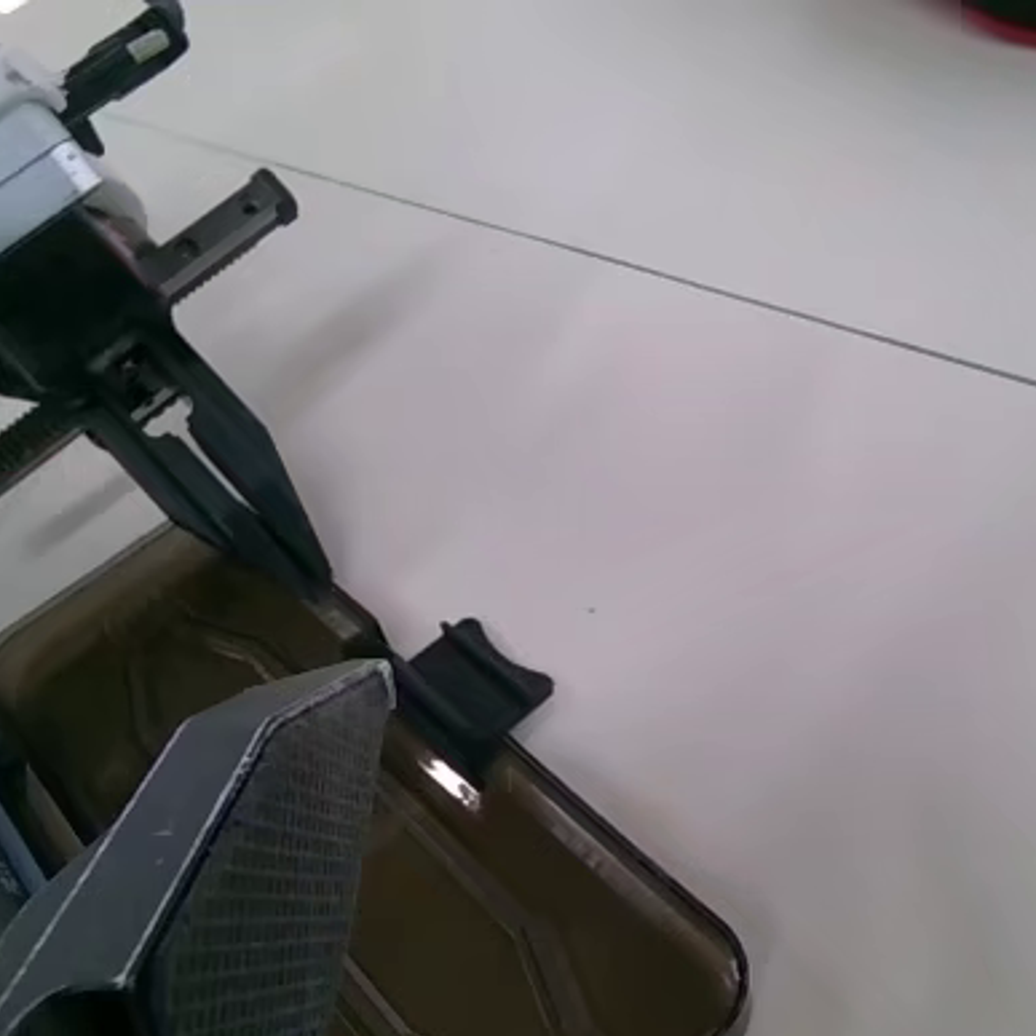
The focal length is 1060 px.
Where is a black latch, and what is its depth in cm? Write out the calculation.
Pixel: (467, 697)
Edges: (426, 737), (495, 648)
Size in the image = √((495 − 426)² + (737 − 648)²) = 113 px
Real size ≈ 2.7 cm
Distance from the camera = focal length × real size ÷ size in the image = 1060 × 2.7 ÷ 113 = 25.3 cm
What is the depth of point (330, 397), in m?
0.342
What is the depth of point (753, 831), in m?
0.226
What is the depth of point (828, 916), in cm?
21.1
